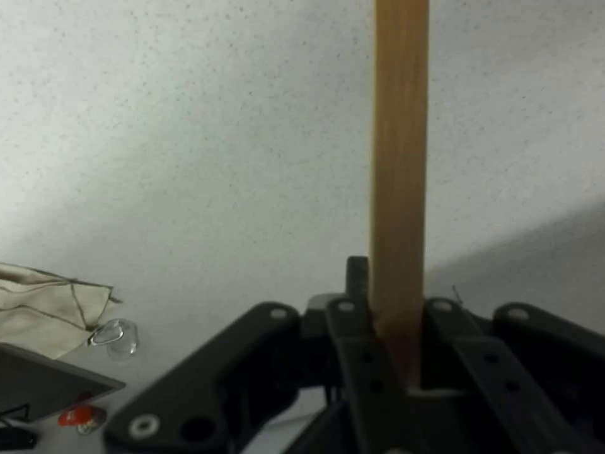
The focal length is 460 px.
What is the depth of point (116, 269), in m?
0.51
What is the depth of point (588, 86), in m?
0.33
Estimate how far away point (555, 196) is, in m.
0.42
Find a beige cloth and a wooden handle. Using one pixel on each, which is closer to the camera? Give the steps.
Beige cloth: at (31, 309), depth ≈ 54.6 cm
Wooden handle: at (395, 134), depth ≈ 11.3 cm
Comparison: 11.3 < 54.6
Closer: wooden handle
